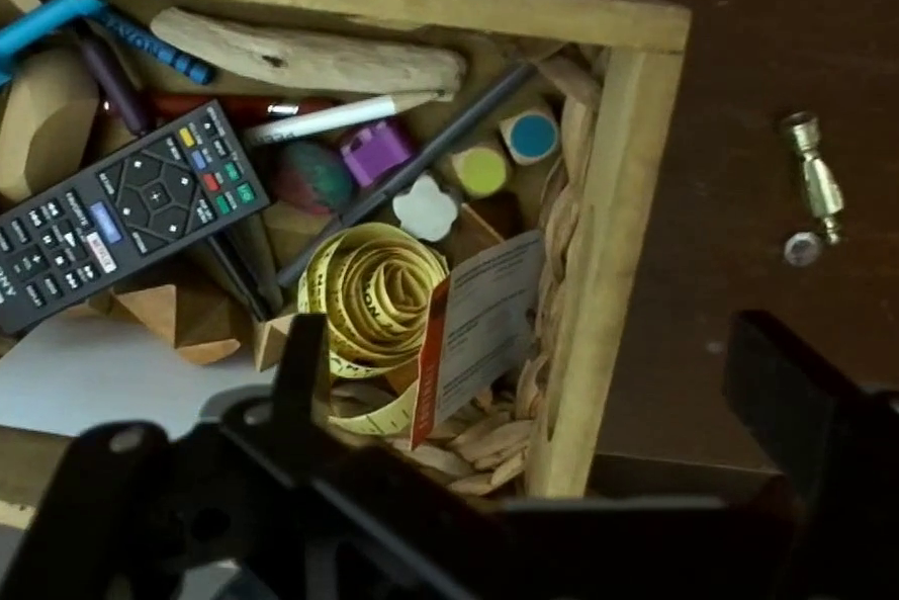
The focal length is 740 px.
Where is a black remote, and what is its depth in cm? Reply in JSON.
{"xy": [165, 193], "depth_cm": 29.0}
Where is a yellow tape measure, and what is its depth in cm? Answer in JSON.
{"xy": [371, 277], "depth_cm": 29.5}
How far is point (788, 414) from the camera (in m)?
0.135
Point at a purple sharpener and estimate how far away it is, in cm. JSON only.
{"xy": [375, 148], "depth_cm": 28.6}
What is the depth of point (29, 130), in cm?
30.0
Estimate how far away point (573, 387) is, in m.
0.206
